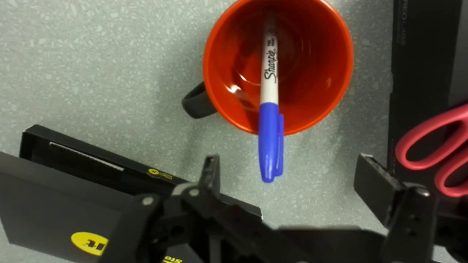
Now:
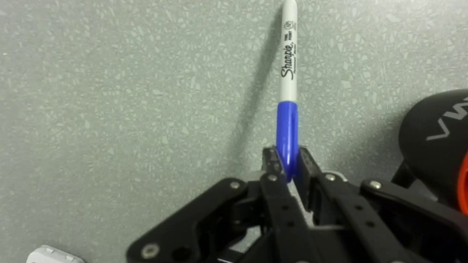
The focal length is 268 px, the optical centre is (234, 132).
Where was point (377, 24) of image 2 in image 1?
out of view
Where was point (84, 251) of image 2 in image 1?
out of view
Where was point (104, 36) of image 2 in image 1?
out of view
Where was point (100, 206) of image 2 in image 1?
out of view
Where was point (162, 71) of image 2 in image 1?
out of view
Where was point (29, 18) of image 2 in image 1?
out of view
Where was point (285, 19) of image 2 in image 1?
moved
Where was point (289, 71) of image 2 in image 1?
moved
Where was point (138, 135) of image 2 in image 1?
out of view
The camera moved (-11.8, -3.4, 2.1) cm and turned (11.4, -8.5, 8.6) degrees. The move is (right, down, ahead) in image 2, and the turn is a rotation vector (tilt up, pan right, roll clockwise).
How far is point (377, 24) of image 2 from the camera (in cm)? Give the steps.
Same point in image 1: out of view, so can't triangulate
Estimated depth ≈ 21.0 cm
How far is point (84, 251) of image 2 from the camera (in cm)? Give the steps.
Same point in image 1: out of view, so can't triangulate
Estimated depth ≈ 29.9 cm
